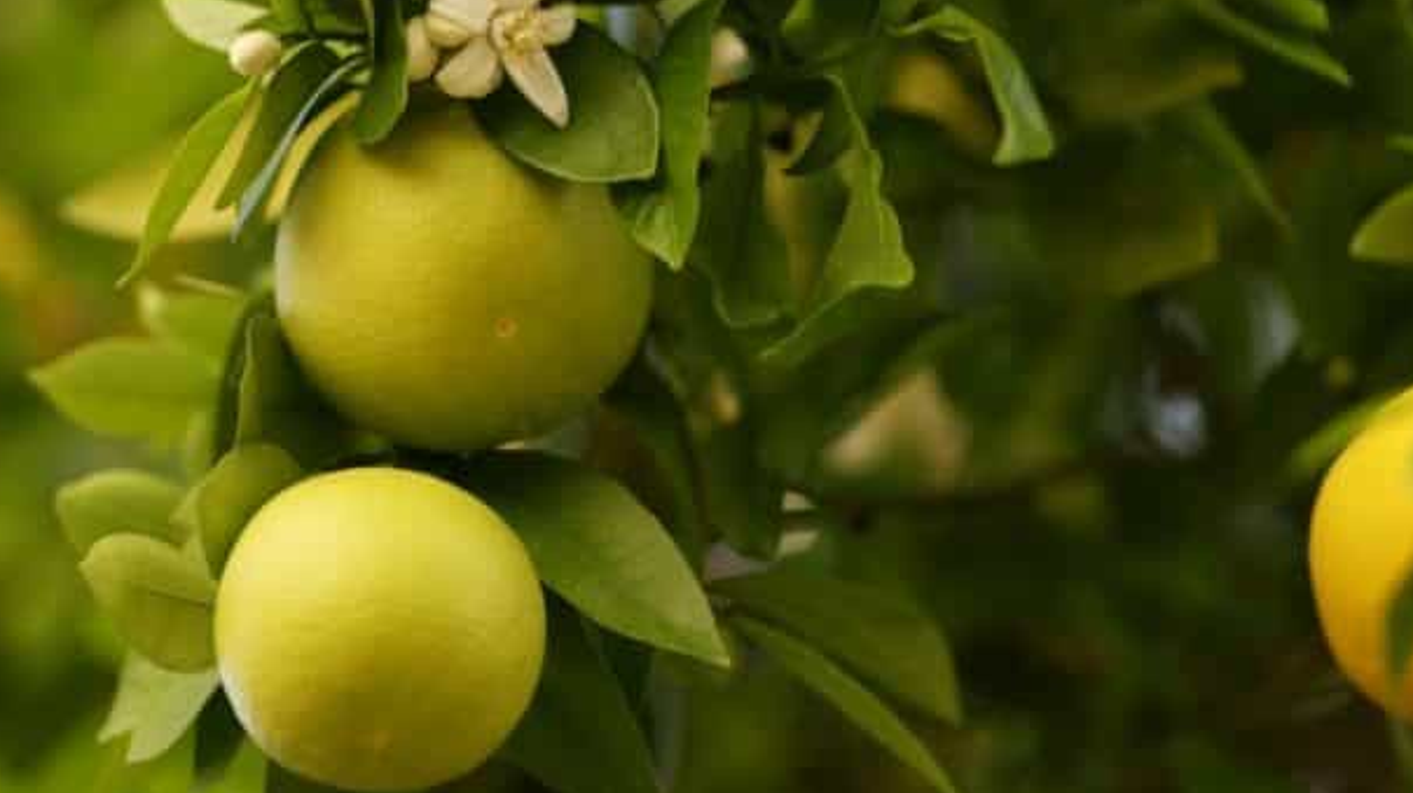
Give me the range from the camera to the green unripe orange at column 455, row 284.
78.8 centimeters
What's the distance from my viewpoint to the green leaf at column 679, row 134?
80.2 centimeters
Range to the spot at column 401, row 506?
76.3 centimeters
